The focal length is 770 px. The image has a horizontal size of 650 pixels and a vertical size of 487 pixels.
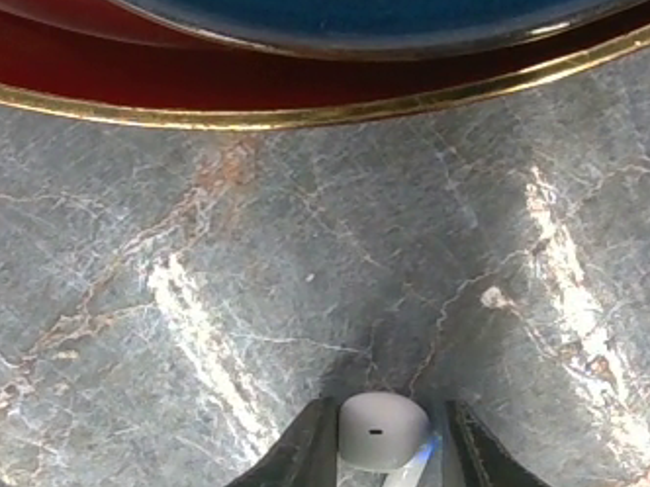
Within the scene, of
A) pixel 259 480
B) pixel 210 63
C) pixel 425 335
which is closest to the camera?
pixel 259 480

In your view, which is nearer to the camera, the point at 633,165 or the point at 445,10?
the point at 445,10

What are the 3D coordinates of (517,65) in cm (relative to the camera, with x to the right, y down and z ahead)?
(2.6, -2.4, 10.5)

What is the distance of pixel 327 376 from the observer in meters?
0.15

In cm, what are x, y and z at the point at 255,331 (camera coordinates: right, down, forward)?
(-1.3, 1.7, 14.9)

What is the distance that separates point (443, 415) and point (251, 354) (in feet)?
0.13

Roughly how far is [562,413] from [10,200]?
11.3 cm

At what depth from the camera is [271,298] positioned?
0.483 feet

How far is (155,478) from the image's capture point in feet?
0.52

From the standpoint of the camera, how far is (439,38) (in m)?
0.10

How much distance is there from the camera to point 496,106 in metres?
0.13

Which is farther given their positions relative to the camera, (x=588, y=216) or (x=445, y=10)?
(x=588, y=216)

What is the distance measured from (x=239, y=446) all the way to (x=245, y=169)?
2.21 inches

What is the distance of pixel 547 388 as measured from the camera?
144 mm

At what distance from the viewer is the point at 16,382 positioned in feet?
0.52

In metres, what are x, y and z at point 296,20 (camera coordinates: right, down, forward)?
(-0.003, -0.029, 0.103)

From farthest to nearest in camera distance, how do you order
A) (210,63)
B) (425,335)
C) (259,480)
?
(425,335)
(210,63)
(259,480)

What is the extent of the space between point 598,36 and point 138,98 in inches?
2.58

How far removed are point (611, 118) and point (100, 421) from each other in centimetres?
11.5

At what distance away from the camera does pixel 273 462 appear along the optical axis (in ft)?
0.36

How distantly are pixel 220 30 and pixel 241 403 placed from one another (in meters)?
0.08

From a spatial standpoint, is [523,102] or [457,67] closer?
[457,67]

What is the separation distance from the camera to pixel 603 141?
13.3 centimetres
